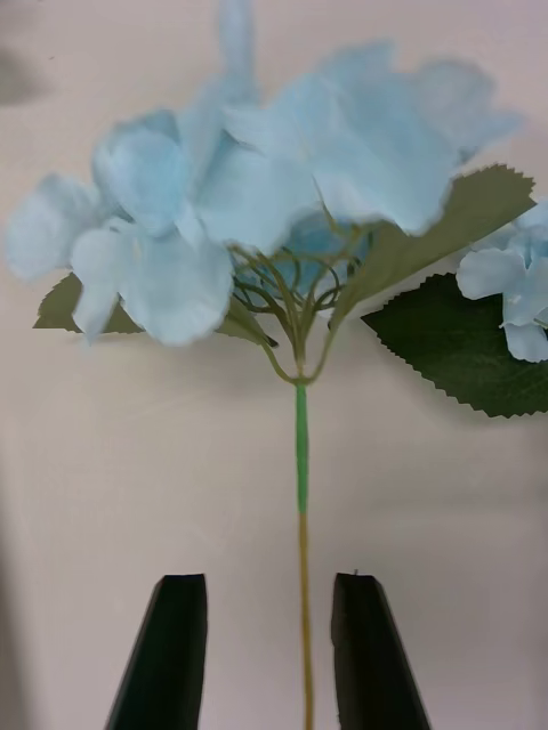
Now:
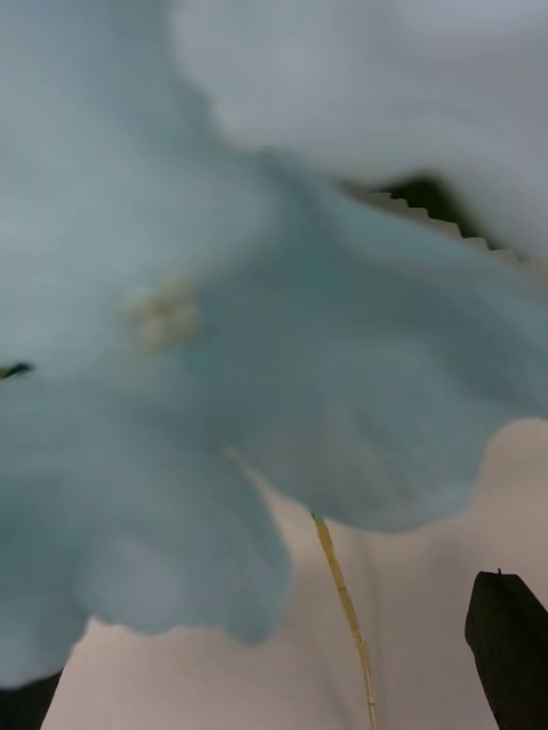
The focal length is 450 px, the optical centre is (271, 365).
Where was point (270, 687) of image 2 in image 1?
[296, 617]
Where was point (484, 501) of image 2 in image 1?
[434, 516]
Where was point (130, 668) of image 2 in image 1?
[214, 597]
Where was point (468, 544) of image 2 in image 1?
[423, 540]
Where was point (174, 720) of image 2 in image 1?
[235, 633]
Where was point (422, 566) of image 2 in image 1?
[395, 551]
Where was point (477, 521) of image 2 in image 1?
[429, 527]
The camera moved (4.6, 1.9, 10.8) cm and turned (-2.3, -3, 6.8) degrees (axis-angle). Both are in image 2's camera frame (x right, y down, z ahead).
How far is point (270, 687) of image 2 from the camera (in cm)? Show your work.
Match in image 1: (296, 617)
Lens distortion: too large to triangulate
Estimated depth: about 16.0 cm
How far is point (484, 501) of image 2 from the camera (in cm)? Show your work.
Match in image 1: (434, 516)
Lens distortion: small
Corrected for the turn = (434, 516) rotated by (2.3, 3, -6.8) degrees = (475, 477)
Disparity in y = 477 - 501 = -24 px
Pixels from centre = 477 - 365 = 112 px
Depth = (focal length * move down - pixels from centre * move ahead) / disparity = (450 * 1.9 - 112 * 10.8) / (-24) = (855 - 1209.6) / (-24) = -354.6 / (-24) = 14.8 cm
